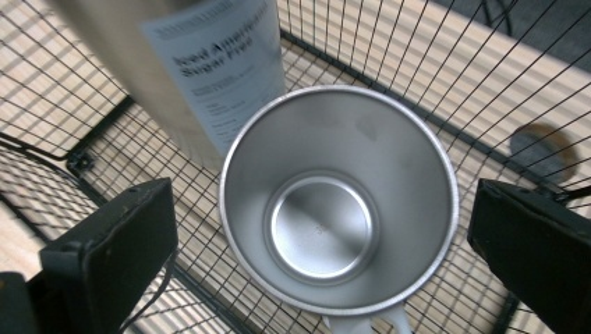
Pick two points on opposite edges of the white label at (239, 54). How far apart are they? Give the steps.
Real span ≈ 5.3 cm
Edges: (181, 90), (278, 31)
Apparent span = √((278 - 181)² + (90 - 31)²) = 114 px
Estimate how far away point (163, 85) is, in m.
0.13
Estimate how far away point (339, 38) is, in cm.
27.2
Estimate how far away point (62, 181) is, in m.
0.23
